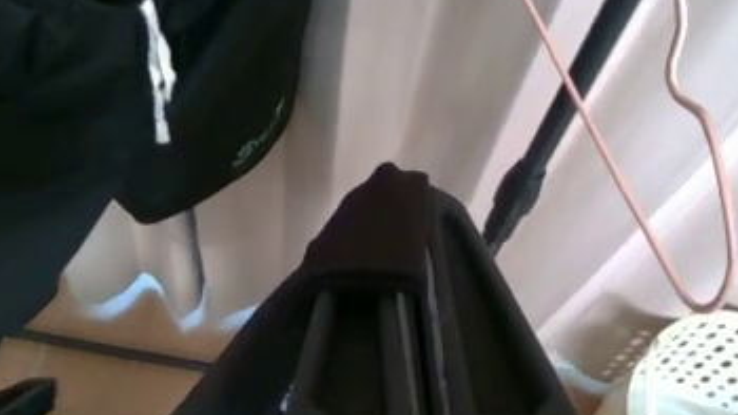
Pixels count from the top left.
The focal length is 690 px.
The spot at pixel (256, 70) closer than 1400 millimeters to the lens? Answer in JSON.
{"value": true}
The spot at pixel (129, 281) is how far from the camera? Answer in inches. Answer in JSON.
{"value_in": 53.0}
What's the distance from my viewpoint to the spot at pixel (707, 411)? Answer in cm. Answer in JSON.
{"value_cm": 133.4}
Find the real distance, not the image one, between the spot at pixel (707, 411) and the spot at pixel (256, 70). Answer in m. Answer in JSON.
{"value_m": 1.150}
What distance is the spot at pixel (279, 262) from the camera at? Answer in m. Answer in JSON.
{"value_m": 1.230}
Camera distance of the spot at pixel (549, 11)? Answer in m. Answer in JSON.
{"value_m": 0.638}
